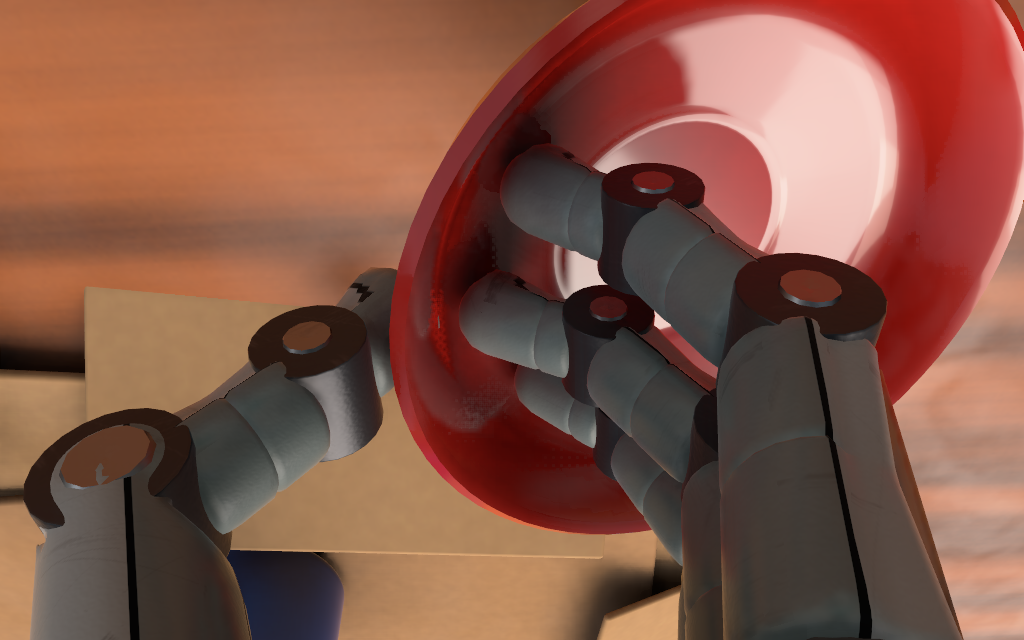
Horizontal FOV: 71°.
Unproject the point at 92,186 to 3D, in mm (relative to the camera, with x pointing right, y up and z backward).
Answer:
(-110, 35, -188)

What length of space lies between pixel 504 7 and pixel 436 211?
95 millimetres

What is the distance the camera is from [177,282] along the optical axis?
20.7 cm

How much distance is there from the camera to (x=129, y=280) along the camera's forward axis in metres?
0.206

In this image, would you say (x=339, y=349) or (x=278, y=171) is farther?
(x=278, y=171)

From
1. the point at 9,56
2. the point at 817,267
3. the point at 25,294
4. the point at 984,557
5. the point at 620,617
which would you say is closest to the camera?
the point at 817,267

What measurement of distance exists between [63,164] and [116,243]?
24mm

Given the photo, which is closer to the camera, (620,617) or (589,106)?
(589,106)

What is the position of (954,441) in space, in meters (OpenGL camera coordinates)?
(0.157, -0.043, -0.256)

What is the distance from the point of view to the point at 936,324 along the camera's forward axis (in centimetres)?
13.7

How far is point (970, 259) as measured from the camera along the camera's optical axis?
0.130 m

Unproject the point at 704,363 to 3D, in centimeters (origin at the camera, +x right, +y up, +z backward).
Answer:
(4.1, -0.9, -15.2)

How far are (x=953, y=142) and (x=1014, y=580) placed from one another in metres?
0.275

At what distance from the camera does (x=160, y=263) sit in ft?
0.665

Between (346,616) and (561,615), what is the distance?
0.086 metres

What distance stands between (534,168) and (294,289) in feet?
0.414

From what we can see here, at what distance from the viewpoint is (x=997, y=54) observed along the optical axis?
103 mm

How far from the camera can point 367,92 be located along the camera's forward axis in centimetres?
17.5

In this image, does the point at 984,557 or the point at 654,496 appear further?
the point at 984,557

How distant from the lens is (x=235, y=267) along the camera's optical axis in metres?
0.204

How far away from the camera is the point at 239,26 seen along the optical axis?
0.542 ft

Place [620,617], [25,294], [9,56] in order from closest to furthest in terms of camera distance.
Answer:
[9,56] < [25,294] < [620,617]

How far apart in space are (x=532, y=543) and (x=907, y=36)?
0.175m
